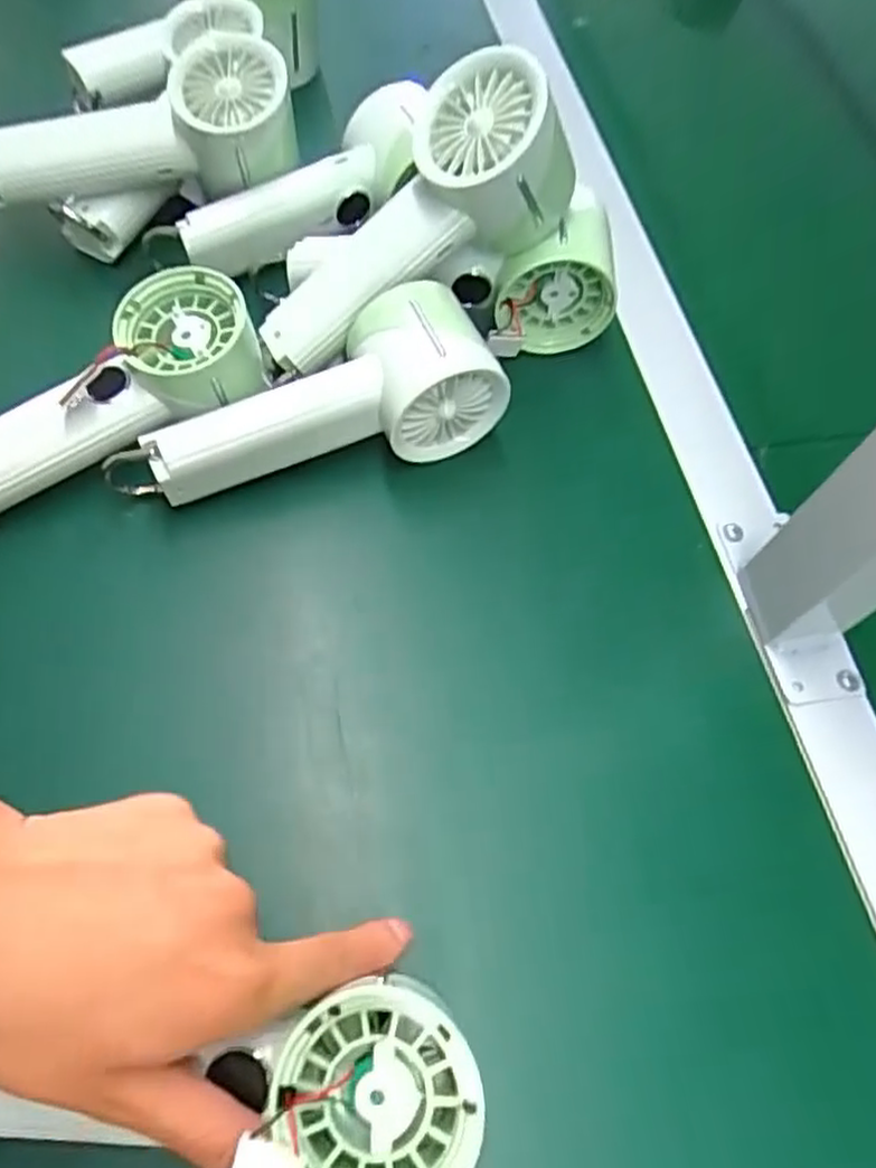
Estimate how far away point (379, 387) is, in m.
0.339
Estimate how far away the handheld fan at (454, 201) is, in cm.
39.8
